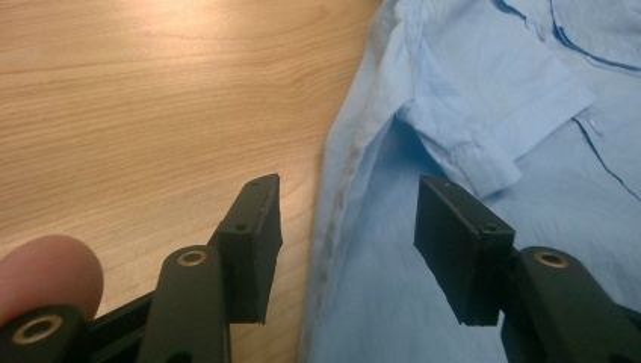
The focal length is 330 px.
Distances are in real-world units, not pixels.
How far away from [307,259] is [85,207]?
0.253 ft

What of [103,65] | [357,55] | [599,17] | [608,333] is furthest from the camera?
[599,17]

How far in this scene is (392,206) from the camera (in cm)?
12.7

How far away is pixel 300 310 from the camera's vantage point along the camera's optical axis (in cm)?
10.7

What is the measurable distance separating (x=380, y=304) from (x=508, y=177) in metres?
0.09

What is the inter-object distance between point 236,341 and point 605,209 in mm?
185

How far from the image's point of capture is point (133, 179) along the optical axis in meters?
0.12

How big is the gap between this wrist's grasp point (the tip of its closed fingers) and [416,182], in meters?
0.04

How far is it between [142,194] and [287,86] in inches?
3.11

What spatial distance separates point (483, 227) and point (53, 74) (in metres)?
0.16

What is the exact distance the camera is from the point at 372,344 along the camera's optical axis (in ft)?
0.31

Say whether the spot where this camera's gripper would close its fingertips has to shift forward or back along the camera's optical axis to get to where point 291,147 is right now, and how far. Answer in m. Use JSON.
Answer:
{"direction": "forward", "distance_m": 0.027}

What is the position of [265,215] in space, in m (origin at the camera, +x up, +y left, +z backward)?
(-0.008, 0.013, -0.078)

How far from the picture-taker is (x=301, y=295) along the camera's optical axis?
0.353 feet

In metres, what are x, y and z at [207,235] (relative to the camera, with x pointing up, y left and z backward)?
(-0.019, 0.040, -0.115)

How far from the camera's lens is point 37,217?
4.15 inches

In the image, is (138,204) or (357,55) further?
(357,55)

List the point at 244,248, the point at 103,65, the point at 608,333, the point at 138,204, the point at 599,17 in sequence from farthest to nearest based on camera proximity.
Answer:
the point at 599,17 > the point at 103,65 > the point at 138,204 > the point at 244,248 > the point at 608,333

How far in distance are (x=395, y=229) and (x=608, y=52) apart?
0.25 meters

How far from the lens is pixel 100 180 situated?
0.12m

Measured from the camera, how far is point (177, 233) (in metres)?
0.11

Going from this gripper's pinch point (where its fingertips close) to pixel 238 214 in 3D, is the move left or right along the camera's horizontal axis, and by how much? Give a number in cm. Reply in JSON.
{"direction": "left", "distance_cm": 2.9}

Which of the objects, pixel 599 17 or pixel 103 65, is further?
pixel 599 17

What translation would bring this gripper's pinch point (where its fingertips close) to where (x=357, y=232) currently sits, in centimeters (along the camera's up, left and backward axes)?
(-1.0, -0.3, -0.1)

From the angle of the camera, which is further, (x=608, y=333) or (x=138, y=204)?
(x=138, y=204)

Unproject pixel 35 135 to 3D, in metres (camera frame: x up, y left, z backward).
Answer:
(0.017, 0.102, -0.117)

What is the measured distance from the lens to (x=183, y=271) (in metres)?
0.06
